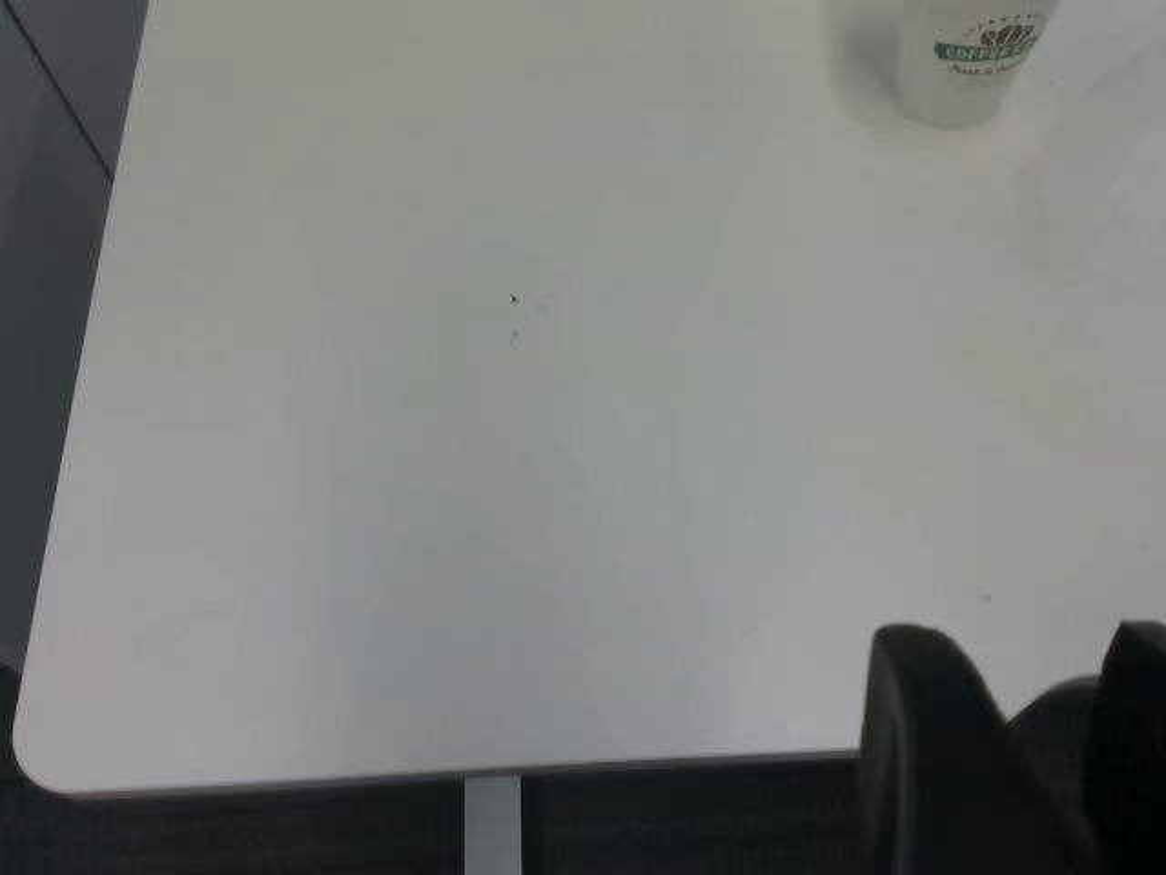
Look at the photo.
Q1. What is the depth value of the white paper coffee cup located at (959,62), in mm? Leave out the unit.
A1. 545

